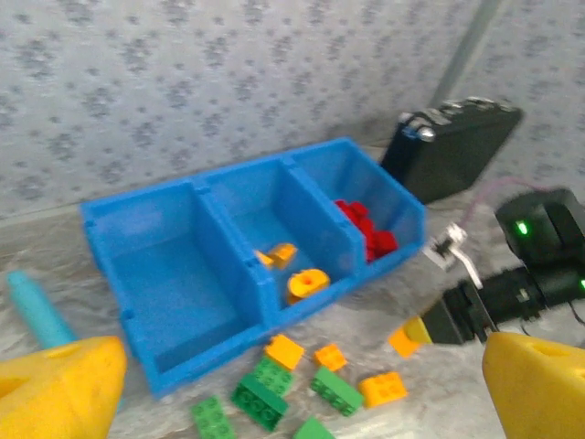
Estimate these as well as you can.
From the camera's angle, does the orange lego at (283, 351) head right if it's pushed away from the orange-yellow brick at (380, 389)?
No.
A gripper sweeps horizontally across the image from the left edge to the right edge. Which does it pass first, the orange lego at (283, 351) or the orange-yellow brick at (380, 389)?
The orange lego.
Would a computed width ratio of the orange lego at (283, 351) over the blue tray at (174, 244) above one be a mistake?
Yes.
